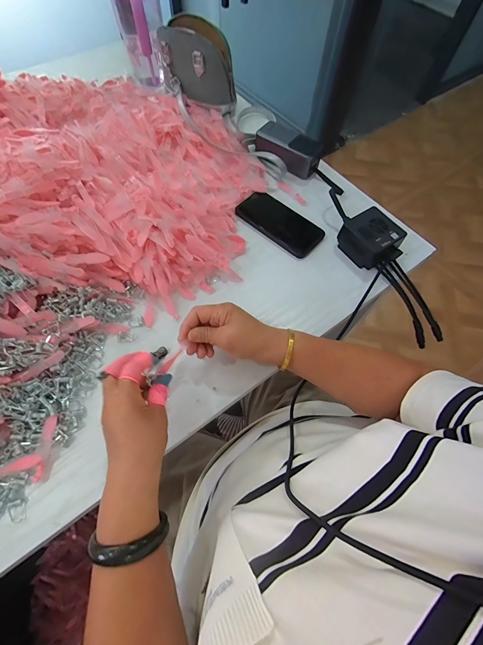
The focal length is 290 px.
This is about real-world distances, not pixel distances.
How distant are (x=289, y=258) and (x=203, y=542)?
0.42 metres

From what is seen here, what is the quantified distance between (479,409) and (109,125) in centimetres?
74.8

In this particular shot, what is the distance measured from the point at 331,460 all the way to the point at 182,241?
0.37 m

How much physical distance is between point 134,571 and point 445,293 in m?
1.76

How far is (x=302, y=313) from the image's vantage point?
0.46m

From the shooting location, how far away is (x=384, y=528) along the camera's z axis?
8.07 inches

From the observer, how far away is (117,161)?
0.54 metres

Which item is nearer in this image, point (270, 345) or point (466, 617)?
point (466, 617)

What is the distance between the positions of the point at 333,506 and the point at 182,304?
1.072 ft

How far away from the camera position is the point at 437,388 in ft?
1.03

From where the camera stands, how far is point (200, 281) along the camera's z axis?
1.521 feet

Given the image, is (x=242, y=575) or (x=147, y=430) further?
(x=147, y=430)

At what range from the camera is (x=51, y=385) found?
37.6 cm

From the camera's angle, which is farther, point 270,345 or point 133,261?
point 133,261

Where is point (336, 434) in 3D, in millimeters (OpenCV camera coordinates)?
(122, 142, 369)

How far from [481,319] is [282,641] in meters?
1.75

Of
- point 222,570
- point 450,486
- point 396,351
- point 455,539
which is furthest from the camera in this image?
point 396,351

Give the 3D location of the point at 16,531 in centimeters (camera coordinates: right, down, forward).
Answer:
(-24.9, 23.1, 32.1)

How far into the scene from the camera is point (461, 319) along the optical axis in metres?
1.46

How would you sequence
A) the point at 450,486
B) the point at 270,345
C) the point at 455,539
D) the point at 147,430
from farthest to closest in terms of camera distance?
the point at 270,345 > the point at 147,430 > the point at 450,486 > the point at 455,539

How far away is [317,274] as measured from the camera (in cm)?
48.6

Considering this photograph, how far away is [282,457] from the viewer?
0.34 m

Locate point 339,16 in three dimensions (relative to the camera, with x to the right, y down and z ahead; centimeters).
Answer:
(37.9, -117.9, 111.8)
